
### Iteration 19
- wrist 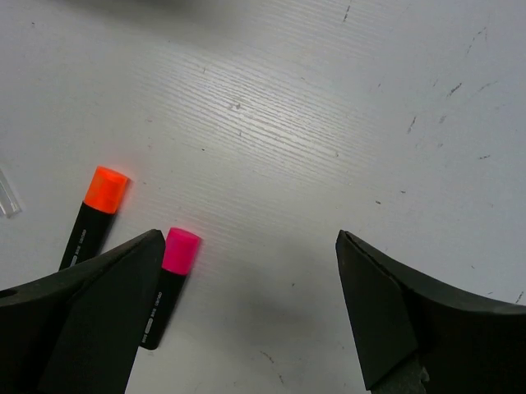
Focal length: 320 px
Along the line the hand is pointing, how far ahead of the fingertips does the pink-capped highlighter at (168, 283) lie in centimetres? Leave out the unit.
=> 3.1

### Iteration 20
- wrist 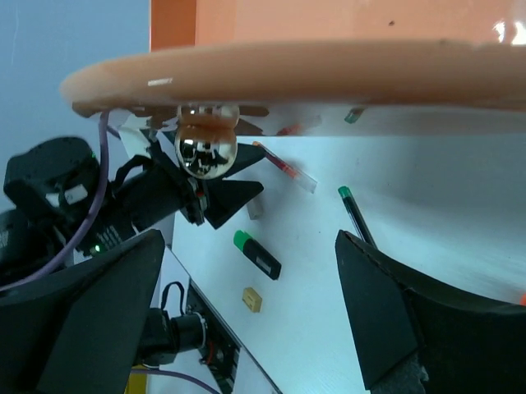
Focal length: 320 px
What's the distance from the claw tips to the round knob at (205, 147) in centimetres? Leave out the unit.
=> 5.1
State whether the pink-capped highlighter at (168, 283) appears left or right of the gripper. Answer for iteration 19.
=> left
